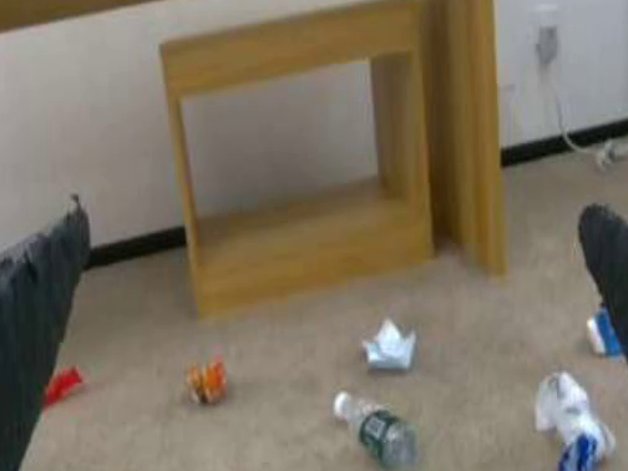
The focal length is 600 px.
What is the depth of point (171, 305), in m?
1.492
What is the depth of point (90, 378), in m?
1.250
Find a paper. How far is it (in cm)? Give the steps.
Position in the image: (389, 353)
Opposite edges: (363, 343), (414, 346)
Size in the image = √((414 − 363)² + (346 − 343)²) = 51 px
Actual size ≈ 9.9 cm
Distance from the camera = focal length × actual size ÷ size in the image = 600 × 9.9 ÷ 51 = 116.5 cm
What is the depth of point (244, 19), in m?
1.794
